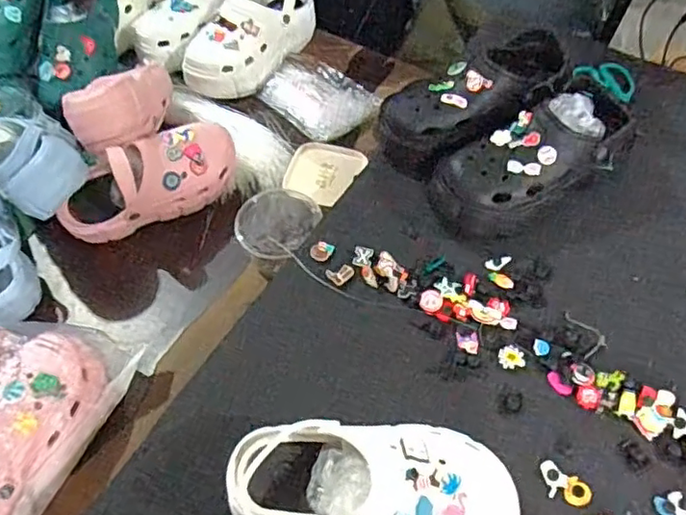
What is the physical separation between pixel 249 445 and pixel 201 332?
1.005 ft

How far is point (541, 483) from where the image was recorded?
584mm

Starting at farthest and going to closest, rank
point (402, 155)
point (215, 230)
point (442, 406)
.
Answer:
point (215, 230) → point (402, 155) → point (442, 406)

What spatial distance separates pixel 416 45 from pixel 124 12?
537 millimetres

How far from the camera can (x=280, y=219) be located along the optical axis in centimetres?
84.2

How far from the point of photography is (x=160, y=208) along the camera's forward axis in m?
0.846

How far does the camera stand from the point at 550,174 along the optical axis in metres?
0.710

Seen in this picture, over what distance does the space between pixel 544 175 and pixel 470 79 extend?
15.5 centimetres

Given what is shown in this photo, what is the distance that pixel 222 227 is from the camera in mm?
931

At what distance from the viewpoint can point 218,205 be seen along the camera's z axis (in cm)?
91.7

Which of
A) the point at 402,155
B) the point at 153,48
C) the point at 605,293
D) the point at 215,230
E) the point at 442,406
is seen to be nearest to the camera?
the point at 442,406

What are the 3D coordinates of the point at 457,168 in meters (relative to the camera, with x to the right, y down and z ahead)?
(0.134, -0.103, 0.713)

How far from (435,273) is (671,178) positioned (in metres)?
0.346

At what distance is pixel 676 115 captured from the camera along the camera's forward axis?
0.895 meters

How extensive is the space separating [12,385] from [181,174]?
13.14 inches

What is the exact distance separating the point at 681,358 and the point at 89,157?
2.459ft

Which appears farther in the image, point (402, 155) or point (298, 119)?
point (298, 119)

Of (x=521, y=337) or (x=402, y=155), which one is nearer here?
(x=521, y=337)

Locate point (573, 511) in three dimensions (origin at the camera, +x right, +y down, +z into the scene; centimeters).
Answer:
(21.5, 23.7, 57.0)

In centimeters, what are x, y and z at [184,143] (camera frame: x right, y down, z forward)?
(-21.8, -15.6, 84.2)

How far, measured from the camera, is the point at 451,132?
0.760 m

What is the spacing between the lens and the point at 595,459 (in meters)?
0.593
